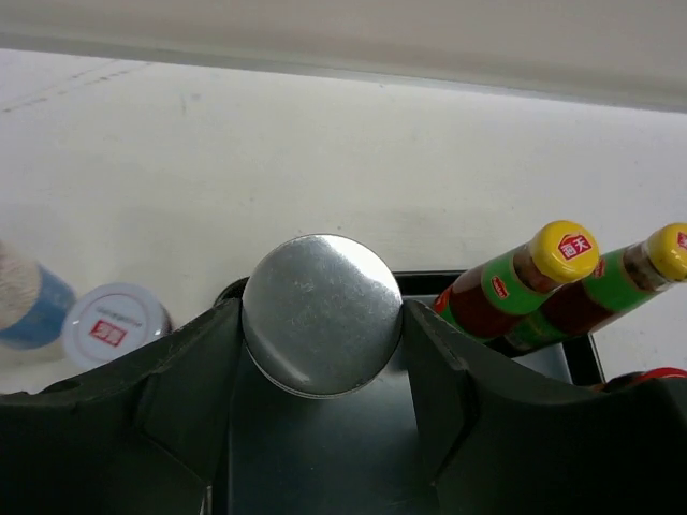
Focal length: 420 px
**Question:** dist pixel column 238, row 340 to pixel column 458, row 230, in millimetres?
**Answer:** 340 mm

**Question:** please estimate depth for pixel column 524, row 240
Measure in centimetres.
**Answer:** I'd say 43.9 cm.

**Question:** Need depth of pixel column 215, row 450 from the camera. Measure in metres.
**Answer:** Maybe 0.116 m.

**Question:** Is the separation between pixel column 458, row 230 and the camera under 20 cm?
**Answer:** no

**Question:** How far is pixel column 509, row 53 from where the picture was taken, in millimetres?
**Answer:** Maybe 501 mm.

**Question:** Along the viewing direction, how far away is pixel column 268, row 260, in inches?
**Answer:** Roughly 6.1 in.

